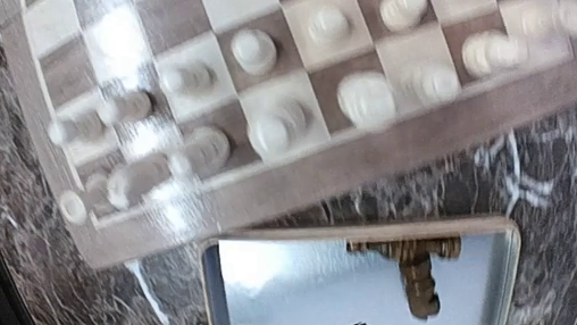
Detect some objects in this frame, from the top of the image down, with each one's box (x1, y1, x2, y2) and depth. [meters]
1. white chess piece: [308, 5, 351, 47]; 0.153 m
2. white chess piece: [231, 30, 277, 76]; 0.152 m
3. white chess piece: [462, 31, 528, 77]; 0.130 m
4. white chess piece: [160, 63, 215, 97]; 0.153 m
5. white chess piece: [403, 63, 461, 105]; 0.119 m
6. white chess piece: [337, 72, 396, 131]; 0.108 m
7. white chess piece: [98, 91, 152, 125]; 0.154 m
8. white chess piece: [249, 99, 309, 160]; 0.117 m
9. white chess piece: [48, 111, 106, 147]; 0.159 m
10. white chess piece: [168, 126, 231, 178]; 0.150 m
11. white chess piece: [107, 155, 170, 210]; 0.133 m
12. white chess piece: [59, 191, 89, 225]; 0.144 m

